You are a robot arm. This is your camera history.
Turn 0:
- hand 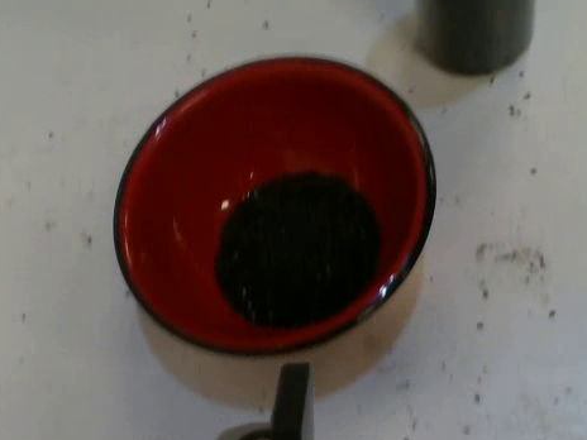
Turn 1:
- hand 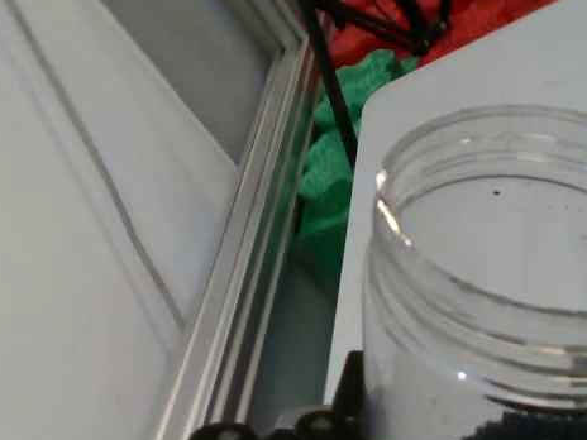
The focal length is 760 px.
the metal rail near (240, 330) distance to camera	70.8 cm.
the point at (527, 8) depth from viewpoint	94.6 cm.
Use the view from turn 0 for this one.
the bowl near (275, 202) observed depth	42.5 cm.
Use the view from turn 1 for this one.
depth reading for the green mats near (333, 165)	89.5 cm.
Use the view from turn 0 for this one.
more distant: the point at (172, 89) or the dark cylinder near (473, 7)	The point at (172, 89).
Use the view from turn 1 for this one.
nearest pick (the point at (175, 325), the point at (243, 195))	The point at (175, 325).
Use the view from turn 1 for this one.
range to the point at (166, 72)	91.5 cm.
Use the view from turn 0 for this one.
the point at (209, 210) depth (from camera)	42.4 cm.
